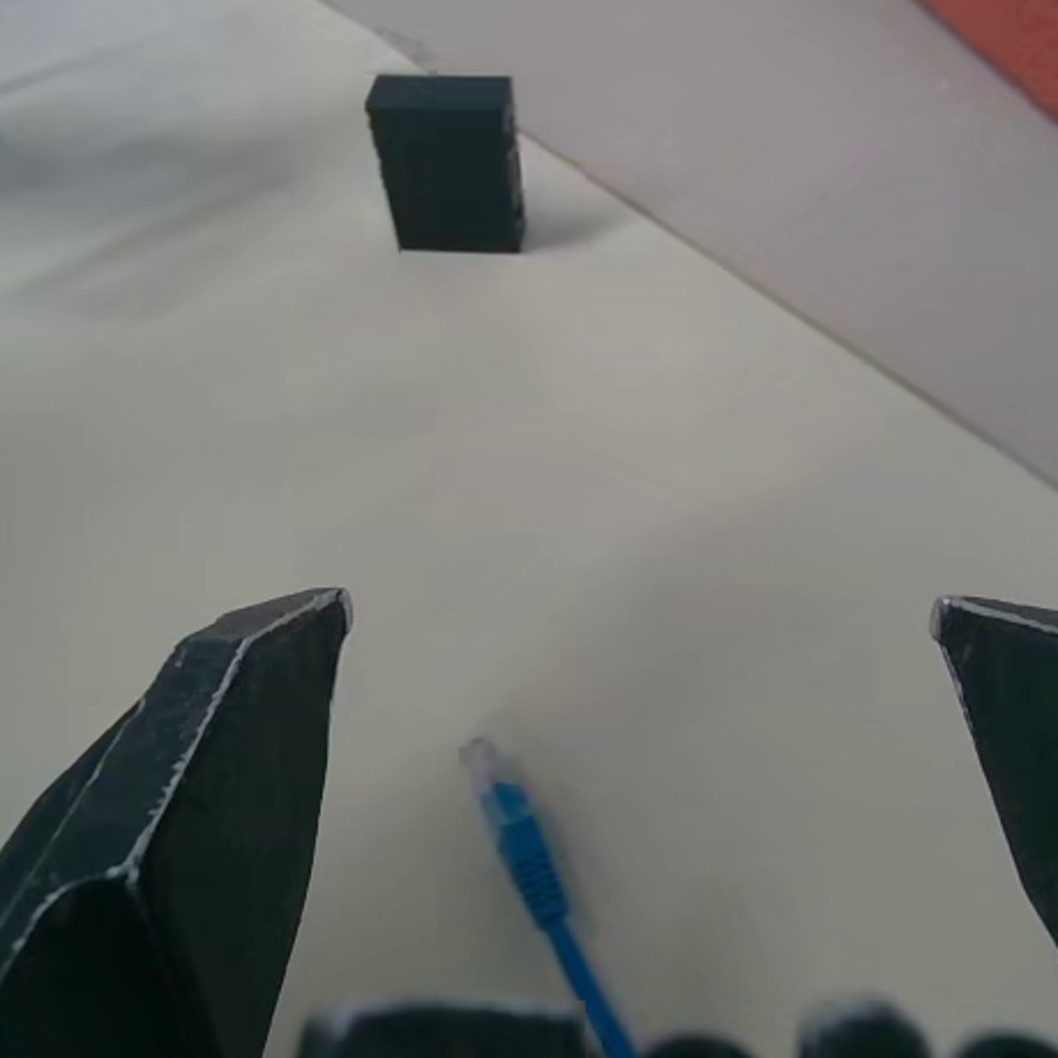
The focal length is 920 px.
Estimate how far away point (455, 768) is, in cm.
18.6
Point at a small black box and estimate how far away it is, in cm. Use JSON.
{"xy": [439, 127], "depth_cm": 27.8}
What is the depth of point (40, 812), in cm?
6.1
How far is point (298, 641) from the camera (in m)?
0.09
